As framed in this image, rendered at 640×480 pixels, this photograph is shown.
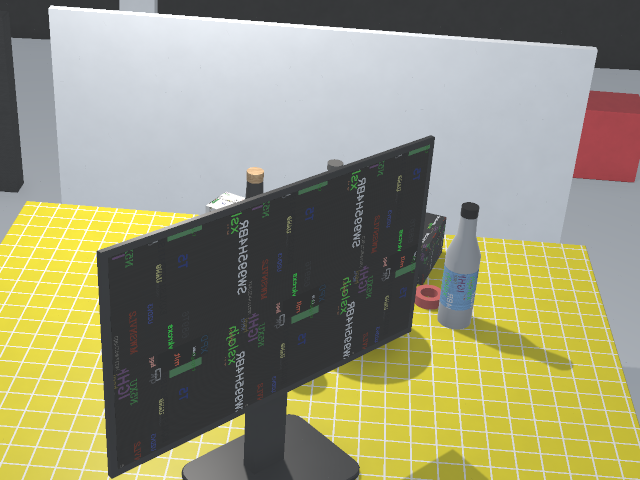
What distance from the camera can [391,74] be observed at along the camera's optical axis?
2.345m

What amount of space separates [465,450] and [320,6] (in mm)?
3874

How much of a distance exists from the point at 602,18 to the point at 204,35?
3430 millimetres

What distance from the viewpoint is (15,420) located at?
1.647 meters

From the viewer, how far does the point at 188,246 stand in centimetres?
126.8

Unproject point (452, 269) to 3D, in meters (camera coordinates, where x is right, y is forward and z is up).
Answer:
(0.227, 1.869, -0.051)

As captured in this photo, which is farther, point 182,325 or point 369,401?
point 369,401

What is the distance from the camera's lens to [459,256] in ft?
6.083

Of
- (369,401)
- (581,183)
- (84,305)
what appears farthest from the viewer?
(581,183)

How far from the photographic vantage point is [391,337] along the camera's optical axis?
5.355 feet

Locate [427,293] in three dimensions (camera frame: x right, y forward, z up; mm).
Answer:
(198, 2006, -98)

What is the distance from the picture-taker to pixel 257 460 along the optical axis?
1553 millimetres

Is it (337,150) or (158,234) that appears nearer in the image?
(158,234)

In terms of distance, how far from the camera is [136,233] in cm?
214.5

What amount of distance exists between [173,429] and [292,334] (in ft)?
0.671

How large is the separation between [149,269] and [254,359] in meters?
0.254

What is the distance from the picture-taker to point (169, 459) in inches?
62.73
